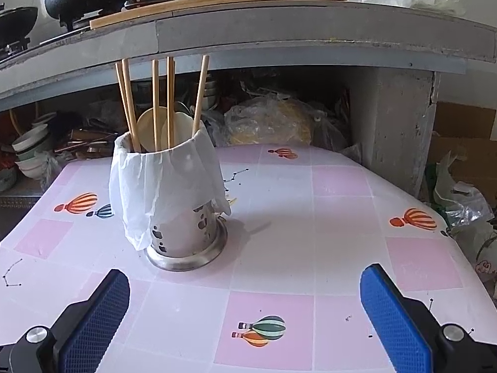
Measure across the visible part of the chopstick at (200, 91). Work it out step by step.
Actual span ≈ 9.0 cm
Opposite edges: (194, 134), (206, 54)
Span in the image = √((206 − 194)² + (134 − 54)²) = 81 px
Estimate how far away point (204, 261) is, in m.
0.382
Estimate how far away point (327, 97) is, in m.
0.925
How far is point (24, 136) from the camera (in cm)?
86.8
